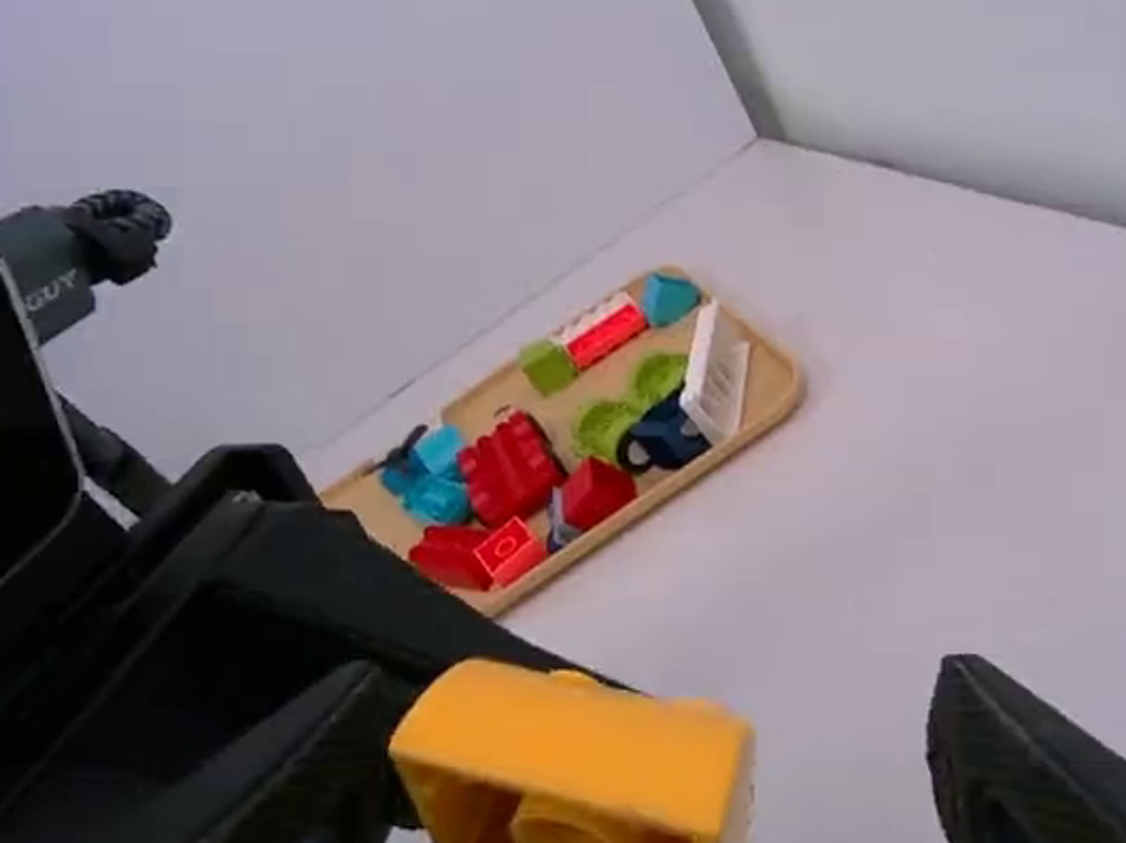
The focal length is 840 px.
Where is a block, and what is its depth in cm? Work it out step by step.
Position in the image: (544, 359)
Opposite edges: (536, 342), (559, 389)
Apparent span = sqrt((559 - 536)^2 + (389 - 342)^2) = 52 px
Actual span ≈ 4.0 cm
Distance from the camera = focal length * actual span / apparent span = 840 * 4.0 / 52 = 64.6 cm
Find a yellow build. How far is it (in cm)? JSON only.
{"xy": [568, 782], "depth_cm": 7.2}
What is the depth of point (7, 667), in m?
0.11
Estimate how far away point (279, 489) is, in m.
0.15
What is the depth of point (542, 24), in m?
0.73
